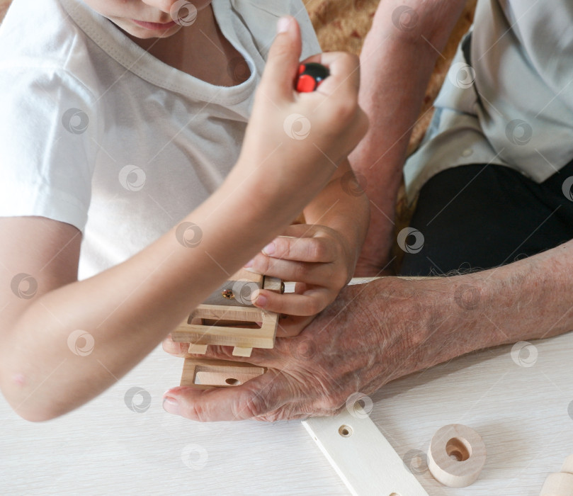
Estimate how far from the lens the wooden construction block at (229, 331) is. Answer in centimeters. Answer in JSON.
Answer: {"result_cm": 43.4}
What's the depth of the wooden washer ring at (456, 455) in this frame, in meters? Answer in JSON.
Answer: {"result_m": 0.484}
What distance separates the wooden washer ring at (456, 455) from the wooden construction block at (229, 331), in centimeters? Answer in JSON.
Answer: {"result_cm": 16.3}
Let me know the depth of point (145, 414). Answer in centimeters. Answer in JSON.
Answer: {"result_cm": 49.6}
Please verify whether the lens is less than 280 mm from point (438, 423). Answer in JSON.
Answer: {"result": false}
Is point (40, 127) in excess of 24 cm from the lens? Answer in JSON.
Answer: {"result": true}
